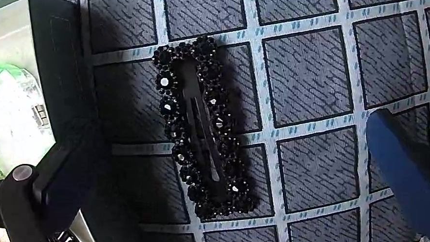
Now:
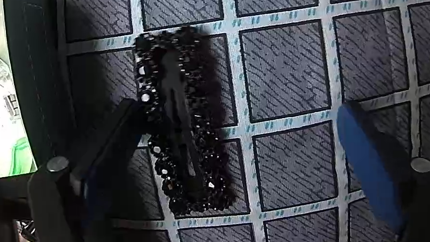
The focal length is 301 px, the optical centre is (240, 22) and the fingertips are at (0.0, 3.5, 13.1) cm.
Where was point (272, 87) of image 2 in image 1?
[295, 93]
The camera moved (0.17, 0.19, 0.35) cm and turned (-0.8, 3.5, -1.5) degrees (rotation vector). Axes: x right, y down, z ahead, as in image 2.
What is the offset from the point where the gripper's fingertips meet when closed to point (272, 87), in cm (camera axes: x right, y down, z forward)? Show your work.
Match in image 1: (295, 93)
Lens distortion: small
Without the rotation = (295, 93) rotated by (0.8, -3.5, 1.5) degrees = (274, 89)
Shift in x = 274 - 272 = 2 px, too small to triangulate
Depth by eye ~ 12.2 cm
Right of the camera = (x - centre x) * depth / focal length = (272 - 240) * 12.2 / 301 = 1.3 cm
Down from the camera = (y - centre y) * depth / focal length = (87 - 22) * 12.2 / 301 = 2.6 cm
Offset = (right, down, depth) - fingertips = (1.3, 2.6, 12.2) - (0.0, 3.5, 13.1) = (1.3, -0.9, -0.9) cm
Between the fingers? maybe
